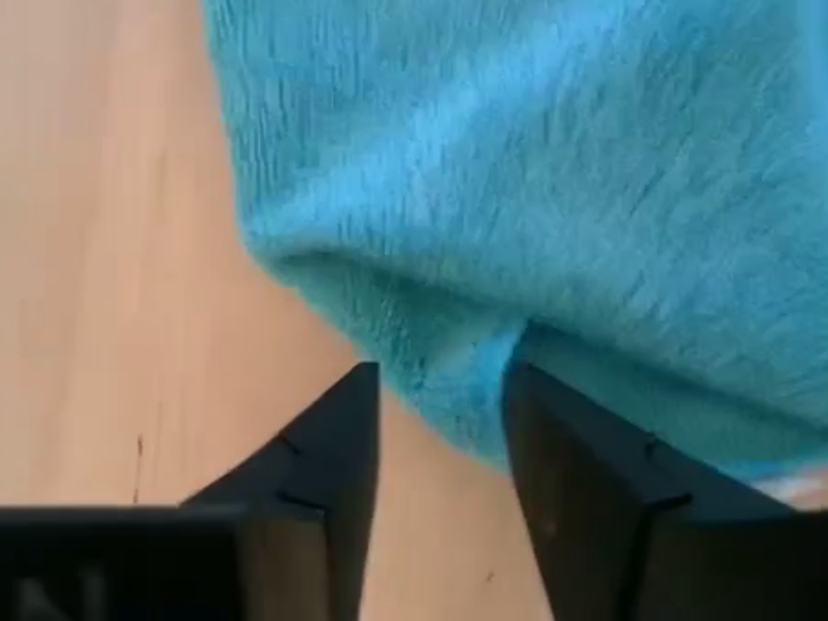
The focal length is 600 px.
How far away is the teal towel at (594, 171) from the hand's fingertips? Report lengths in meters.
The Euclidean distance from the gripper fingertips to the teal towel at (594, 171) is 0.060 m.
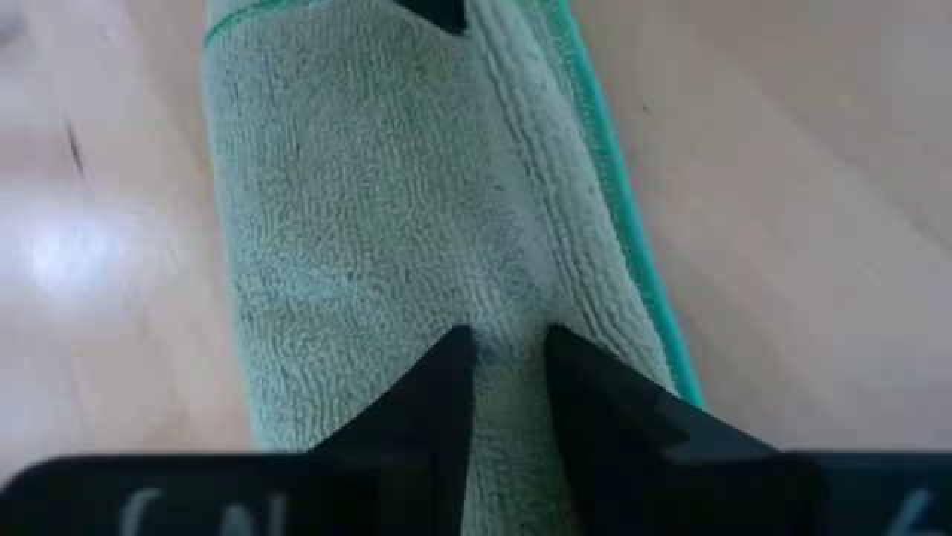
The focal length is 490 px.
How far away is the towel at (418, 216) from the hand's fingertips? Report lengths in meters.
The Euclidean distance from the gripper fingertips to the towel at (418, 216) is 0.049 m.
